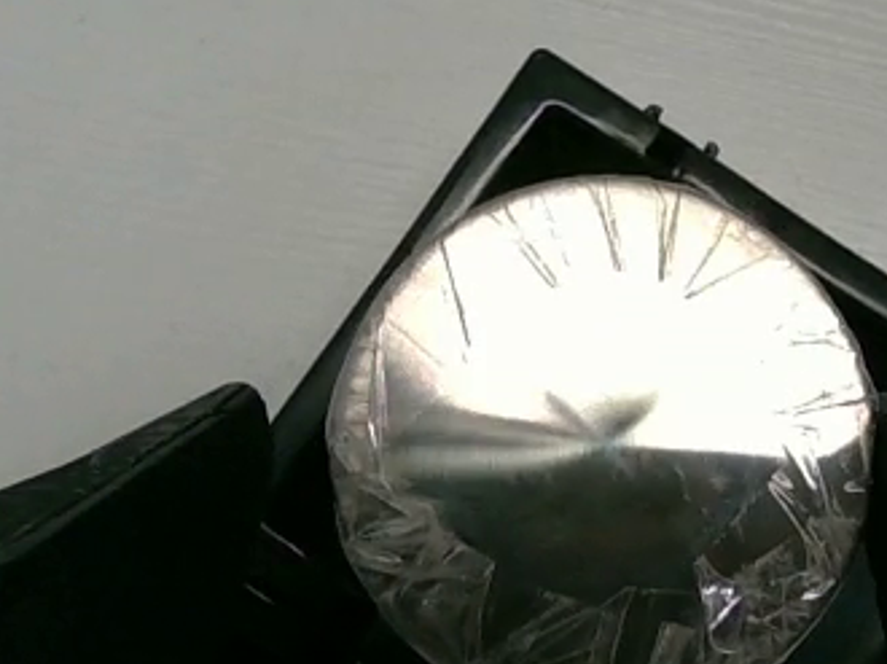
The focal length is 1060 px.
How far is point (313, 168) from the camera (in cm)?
29.5
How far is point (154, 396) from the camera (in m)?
0.286
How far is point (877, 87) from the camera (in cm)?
30.1
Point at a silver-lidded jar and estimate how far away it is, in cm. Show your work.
Location: (600, 412)
Opposite edges: (360, 329), (843, 570)
Size in pixels = sqrt((843 - 360)^2 + (570 - 329)^2) = 540 px
Real size ≈ 6.8 cm
Distance from the camera = focal length * real size / size in pixels = 1060 * 6.8 / 540 = 13.3 cm
